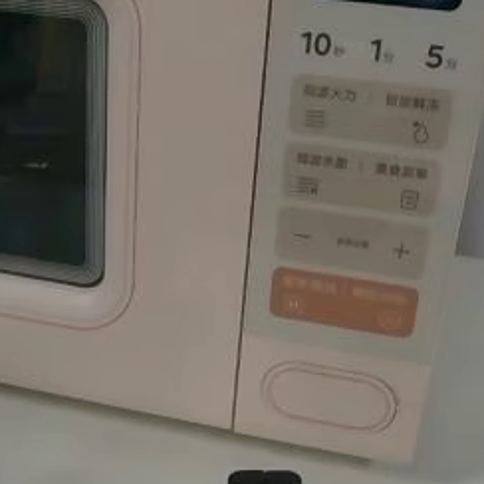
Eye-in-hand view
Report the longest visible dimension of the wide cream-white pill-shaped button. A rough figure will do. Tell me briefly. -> Roughly 2 inches at its longest.
